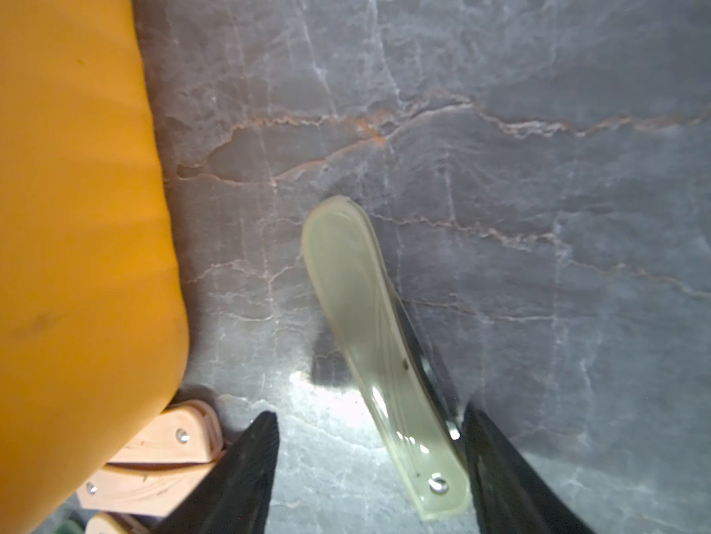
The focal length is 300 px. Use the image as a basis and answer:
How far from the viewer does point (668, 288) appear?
71 mm

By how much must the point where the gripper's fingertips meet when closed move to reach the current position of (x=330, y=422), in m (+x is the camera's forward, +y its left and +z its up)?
(0.010, 0.013, -0.002)

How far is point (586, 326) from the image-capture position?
0.077m

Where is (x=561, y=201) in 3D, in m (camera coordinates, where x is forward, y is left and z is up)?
(0.073, -0.052, 0.015)

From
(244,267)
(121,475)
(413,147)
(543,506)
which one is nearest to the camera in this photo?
(543,506)

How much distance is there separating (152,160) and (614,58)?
12.7cm

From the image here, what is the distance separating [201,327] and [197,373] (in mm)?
19

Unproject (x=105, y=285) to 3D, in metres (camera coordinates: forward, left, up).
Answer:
(0.080, 0.065, -0.004)

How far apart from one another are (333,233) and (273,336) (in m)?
0.041

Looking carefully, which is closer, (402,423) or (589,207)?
(589,207)

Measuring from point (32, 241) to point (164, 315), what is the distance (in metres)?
0.040

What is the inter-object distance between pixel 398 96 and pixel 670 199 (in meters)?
0.069

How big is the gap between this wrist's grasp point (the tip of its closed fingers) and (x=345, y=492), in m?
0.032

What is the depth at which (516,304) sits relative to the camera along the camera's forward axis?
0.081 m

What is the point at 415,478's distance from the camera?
0.098 meters

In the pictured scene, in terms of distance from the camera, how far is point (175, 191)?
103 mm

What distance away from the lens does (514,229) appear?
7.7 cm

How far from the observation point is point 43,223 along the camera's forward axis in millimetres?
66

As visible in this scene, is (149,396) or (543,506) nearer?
(543,506)

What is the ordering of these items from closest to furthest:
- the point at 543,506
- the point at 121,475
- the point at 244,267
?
the point at 543,506 → the point at 244,267 → the point at 121,475

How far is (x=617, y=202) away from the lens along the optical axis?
70 millimetres

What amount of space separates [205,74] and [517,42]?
87 millimetres

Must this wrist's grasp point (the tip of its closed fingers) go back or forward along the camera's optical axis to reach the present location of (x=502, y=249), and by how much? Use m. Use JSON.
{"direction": "back", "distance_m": 0.017}

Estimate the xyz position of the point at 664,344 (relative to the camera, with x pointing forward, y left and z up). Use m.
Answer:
(0.073, -0.078, -0.018)

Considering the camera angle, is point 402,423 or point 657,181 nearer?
point 657,181

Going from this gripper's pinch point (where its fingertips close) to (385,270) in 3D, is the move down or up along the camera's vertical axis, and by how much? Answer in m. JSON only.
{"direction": "up", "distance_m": 0.048}

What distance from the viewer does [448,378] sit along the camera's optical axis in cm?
9.0
